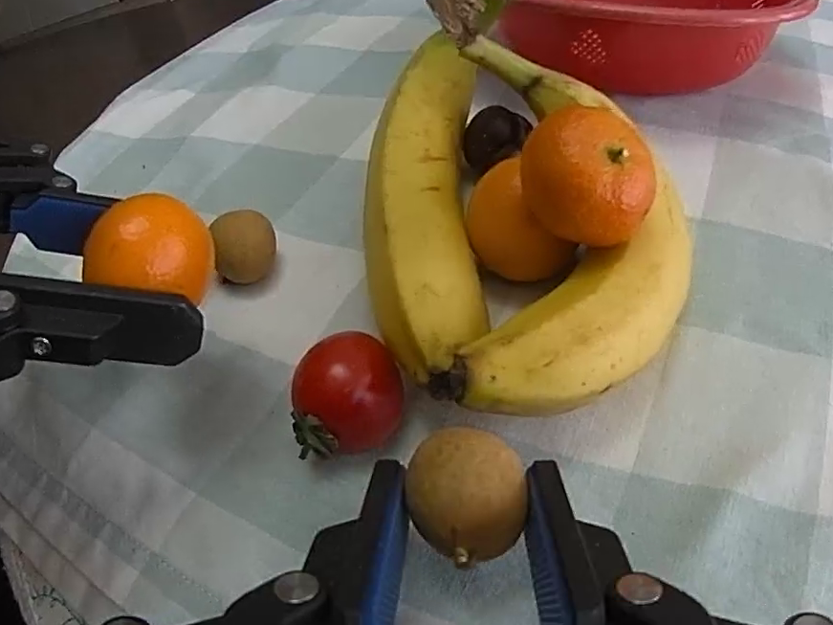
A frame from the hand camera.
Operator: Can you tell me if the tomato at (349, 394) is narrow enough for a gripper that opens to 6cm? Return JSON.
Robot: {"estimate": true}
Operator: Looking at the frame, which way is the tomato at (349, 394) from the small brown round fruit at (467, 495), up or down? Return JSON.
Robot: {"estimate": "up"}
